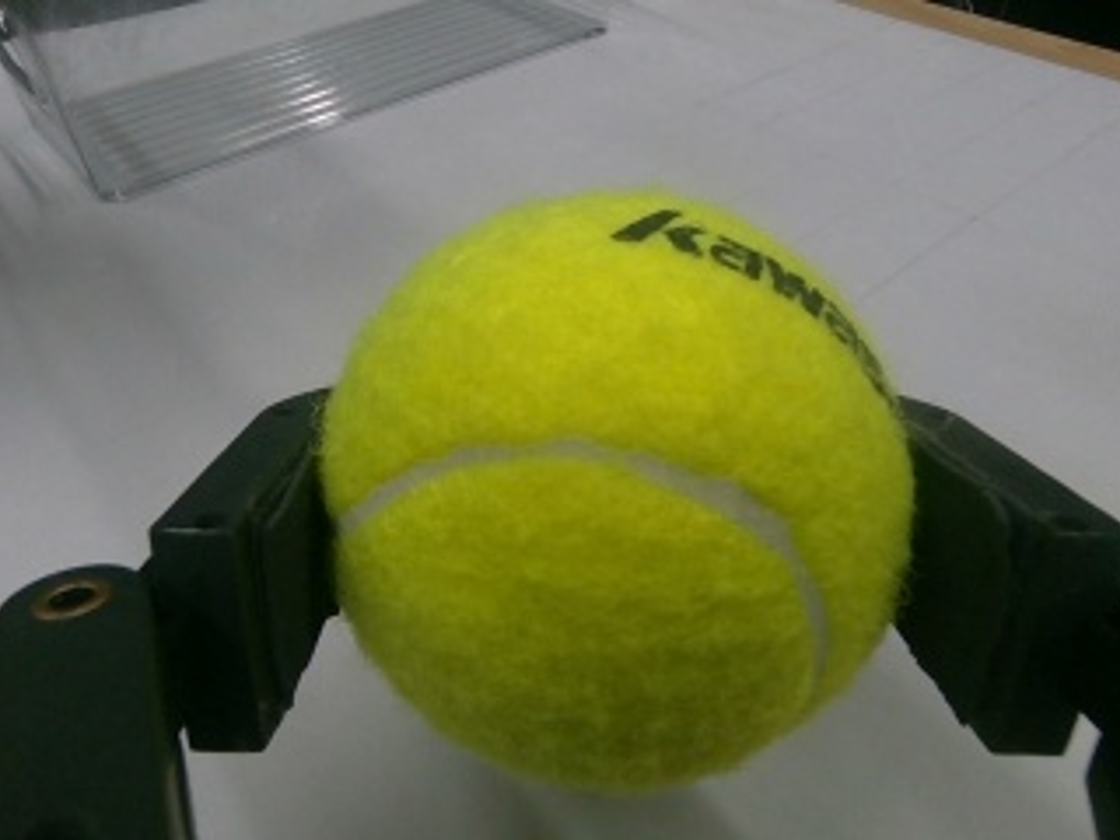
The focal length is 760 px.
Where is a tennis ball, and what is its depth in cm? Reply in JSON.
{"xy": [617, 463], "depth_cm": 5.2}
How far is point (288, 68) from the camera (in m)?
0.339
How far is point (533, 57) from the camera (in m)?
0.348
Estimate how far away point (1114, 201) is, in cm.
25.5
